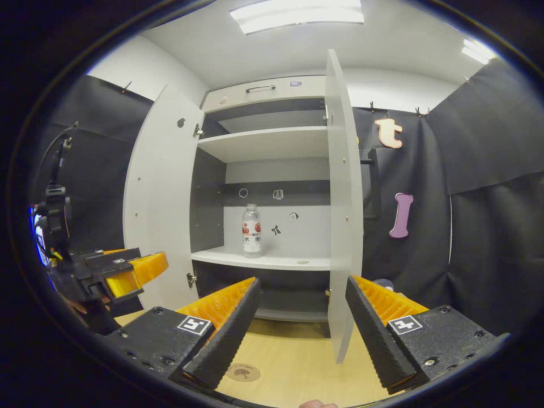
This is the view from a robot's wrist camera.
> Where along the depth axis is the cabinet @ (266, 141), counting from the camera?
about 0.597 metres
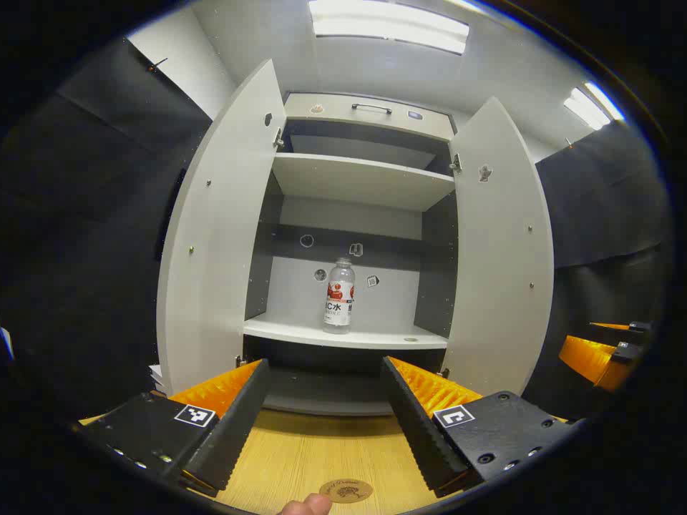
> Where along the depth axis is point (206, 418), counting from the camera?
about 0.058 metres
